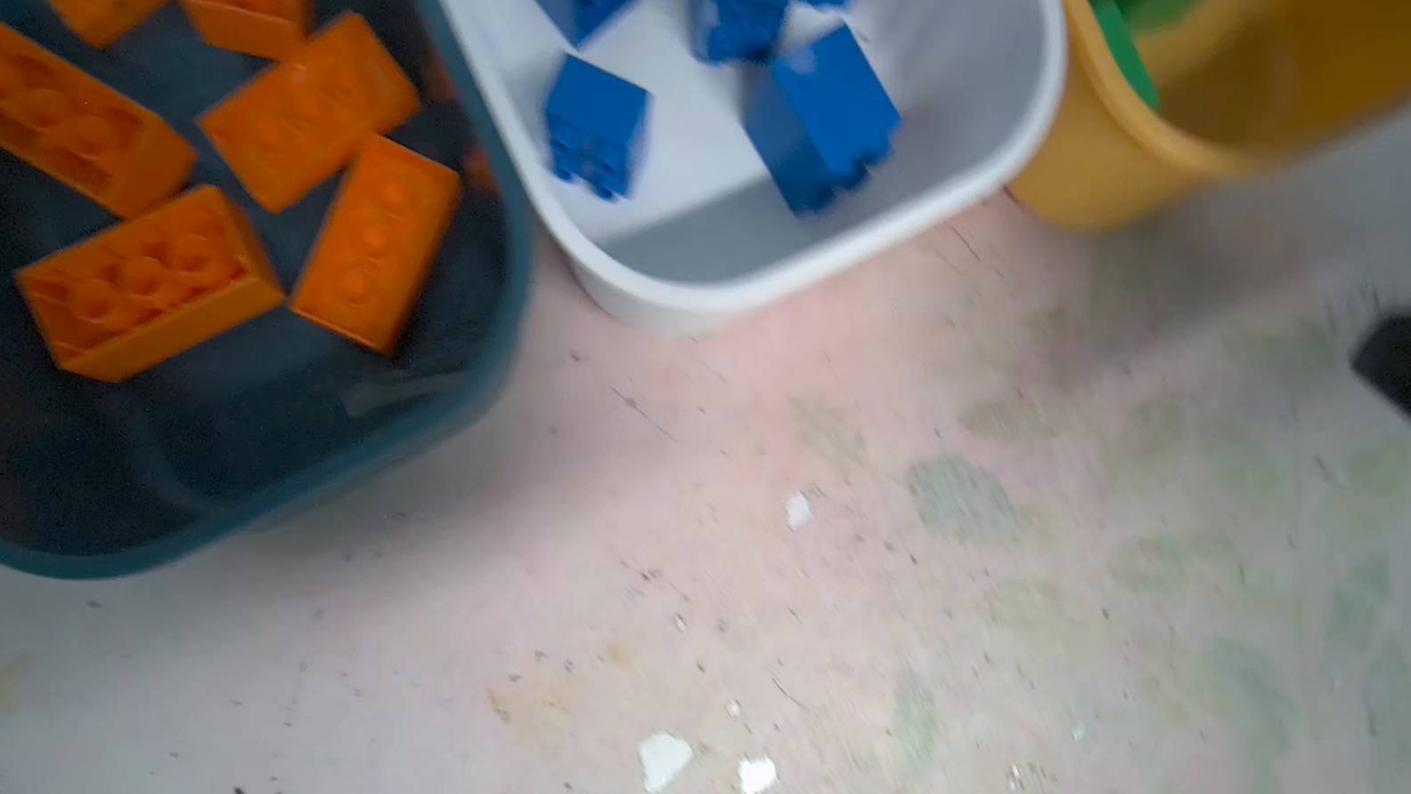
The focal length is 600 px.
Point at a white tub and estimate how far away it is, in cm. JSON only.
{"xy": [691, 252], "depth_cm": 22.5}
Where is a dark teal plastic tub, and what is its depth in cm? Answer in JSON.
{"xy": [85, 478], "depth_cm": 18.6}
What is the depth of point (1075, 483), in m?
0.240
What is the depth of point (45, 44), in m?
0.208
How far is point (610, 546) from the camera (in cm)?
22.1
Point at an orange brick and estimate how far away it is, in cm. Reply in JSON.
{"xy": [27, 100], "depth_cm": 18.7}
